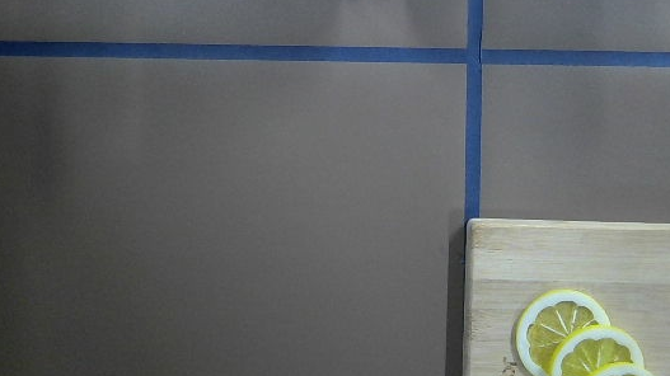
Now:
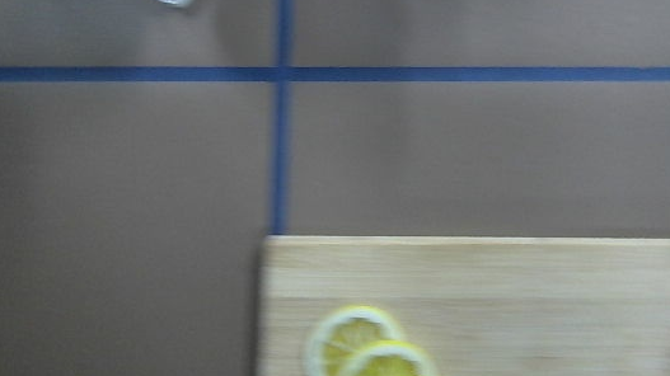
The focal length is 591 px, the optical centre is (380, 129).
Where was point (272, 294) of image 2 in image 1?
[478, 275]
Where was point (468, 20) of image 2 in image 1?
[662, 2]
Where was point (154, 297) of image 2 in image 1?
[349, 282]
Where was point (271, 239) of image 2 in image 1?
[476, 221]
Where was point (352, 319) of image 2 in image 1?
[560, 303]
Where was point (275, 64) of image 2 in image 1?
[467, 45]
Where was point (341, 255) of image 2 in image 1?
[545, 238]
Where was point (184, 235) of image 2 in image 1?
[379, 218]
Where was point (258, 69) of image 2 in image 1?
[452, 50]
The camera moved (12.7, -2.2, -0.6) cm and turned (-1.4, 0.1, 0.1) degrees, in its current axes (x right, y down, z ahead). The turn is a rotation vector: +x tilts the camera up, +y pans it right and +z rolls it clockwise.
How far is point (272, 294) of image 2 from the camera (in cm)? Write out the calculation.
In image 1: (478, 275)
Lens distortion: small
Corrected for the turn = (478, 275) rotated by (1.4, -0.1, -0.1) degrees = (477, 260)
Parallax in x = 477 - 272 = 205 px
Pixels from centre = 477 - 380 = 97 px
Depth = (focal length * move right - pixels from centre * move ahead) / parallax = (591 * 12.7 - 97 * (-0.6)) / 205 = (7505.7 - (-58.2)) / 205 = 7563.9 / 205 = 36.9 cm
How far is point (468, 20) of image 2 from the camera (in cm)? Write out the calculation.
In image 1: (662, 2)
Lens distortion: small
Corrected for the turn = (662, 2) rotated by (1.4, -0.1, -0.1) degrees = (662, -14)
Parallax in x = 662 - 468 = 194 px
Pixels from centre = 662 - 380 = 282 px
Depth = (focal length * move right - pixels from centre * move ahead) / parallax = (591 * 12.7 - 282 * (-0.6)) / 194 = (7505.7 - (-169.2)) / 194 = 7674.9 / 194 = 39.6 cm
